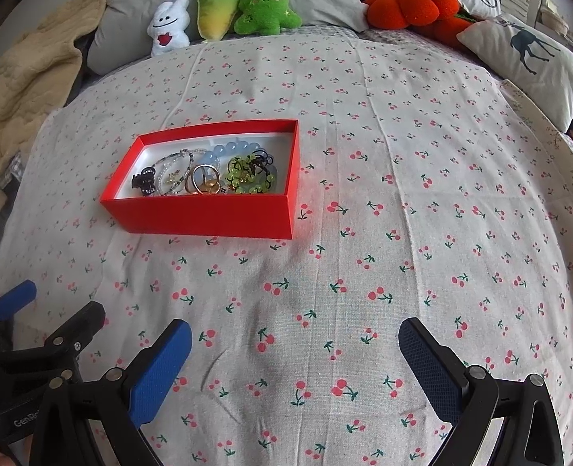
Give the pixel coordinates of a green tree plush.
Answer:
(265, 5)

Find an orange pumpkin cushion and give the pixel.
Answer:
[411,7]

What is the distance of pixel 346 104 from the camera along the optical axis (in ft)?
1.002

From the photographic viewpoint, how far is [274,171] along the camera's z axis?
0.193m

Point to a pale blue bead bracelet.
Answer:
[225,151]

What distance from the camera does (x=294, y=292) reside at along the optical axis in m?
0.180

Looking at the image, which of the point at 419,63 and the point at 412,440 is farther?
the point at 419,63

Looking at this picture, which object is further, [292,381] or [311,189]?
[311,189]

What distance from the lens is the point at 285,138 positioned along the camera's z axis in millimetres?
212

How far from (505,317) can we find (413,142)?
218 millimetres

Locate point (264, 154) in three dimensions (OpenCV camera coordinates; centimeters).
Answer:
(-1.8, -6.5, 19.8)

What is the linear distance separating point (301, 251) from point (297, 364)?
87 mm

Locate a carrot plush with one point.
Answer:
(216, 7)

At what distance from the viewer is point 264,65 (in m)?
0.335

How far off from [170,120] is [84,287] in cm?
25.1

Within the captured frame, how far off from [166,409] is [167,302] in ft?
0.289

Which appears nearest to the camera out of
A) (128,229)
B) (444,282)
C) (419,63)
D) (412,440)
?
(412,440)

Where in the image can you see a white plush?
(169,25)

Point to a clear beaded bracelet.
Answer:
[173, 169]

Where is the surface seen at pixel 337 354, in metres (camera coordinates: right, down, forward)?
(0.035, 0.083, 0.153)

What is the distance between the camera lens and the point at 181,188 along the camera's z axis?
0.662 feet

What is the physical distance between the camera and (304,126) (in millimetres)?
270

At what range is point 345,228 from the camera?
203 millimetres
